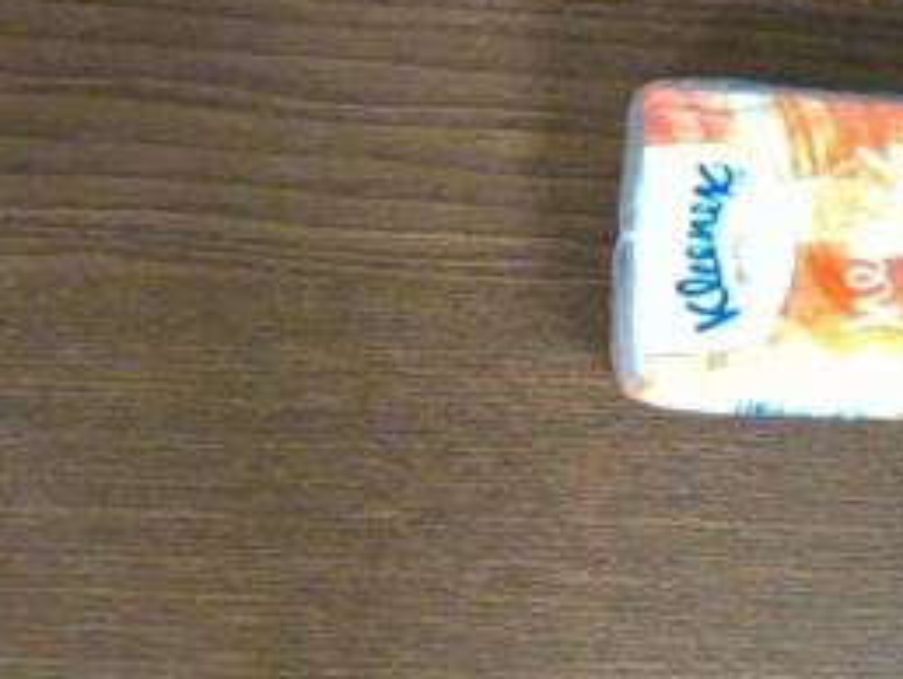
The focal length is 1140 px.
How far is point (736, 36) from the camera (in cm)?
20.9
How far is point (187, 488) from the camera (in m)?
0.210
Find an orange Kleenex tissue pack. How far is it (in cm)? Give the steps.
Location: (848, 225)
Opposite edges: (835, 414), (857, 96)
Size in the image = sqrt((857 - 835)^2 + (414 - 96)^2) = 319 px
Real size: about 5.2 cm
Depth = focal length * real size / size in the image = 1140 * 5.2 / 319 = 18.6 cm
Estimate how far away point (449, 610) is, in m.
0.215
